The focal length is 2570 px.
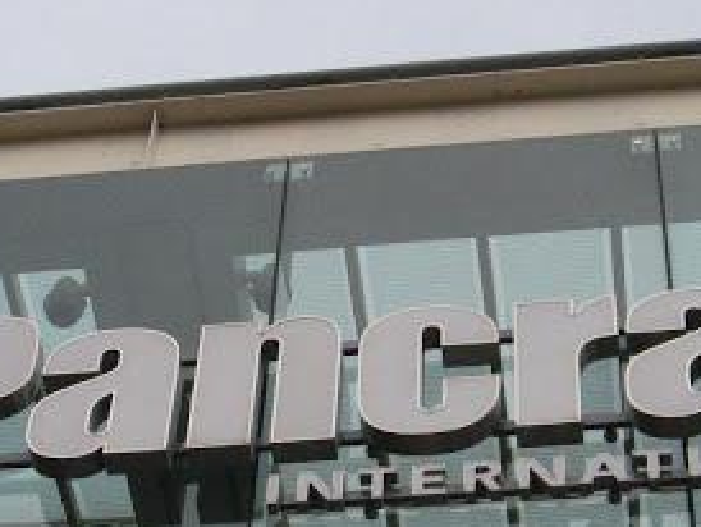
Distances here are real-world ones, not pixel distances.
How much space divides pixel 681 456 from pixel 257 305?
8.33 ft

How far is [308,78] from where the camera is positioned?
15221 mm

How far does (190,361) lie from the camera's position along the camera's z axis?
42.0 ft

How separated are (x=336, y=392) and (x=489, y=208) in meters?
1.89

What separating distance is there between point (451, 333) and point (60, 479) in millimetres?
2095

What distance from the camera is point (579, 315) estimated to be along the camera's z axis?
1276 centimetres

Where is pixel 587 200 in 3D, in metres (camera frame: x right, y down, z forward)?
(1.26, -0.33, 13.81)

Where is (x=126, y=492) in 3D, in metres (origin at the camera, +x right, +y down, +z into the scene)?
(-1.06, 1.08, 12.12)

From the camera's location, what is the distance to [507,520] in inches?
464

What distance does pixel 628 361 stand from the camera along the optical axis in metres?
12.4

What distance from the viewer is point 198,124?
1517 centimetres

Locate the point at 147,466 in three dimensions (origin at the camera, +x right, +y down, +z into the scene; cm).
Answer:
(-97, 97, 1221)

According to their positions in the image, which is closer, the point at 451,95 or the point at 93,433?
the point at 93,433

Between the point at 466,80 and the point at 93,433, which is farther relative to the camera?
the point at 466,80

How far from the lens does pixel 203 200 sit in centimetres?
1427

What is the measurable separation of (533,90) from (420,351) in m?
2.75

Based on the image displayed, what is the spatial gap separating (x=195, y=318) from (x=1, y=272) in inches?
50.0

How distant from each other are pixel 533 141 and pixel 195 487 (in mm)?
3424

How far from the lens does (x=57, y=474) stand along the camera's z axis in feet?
40.2

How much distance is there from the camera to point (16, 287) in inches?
536

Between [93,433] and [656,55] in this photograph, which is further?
[656,55]
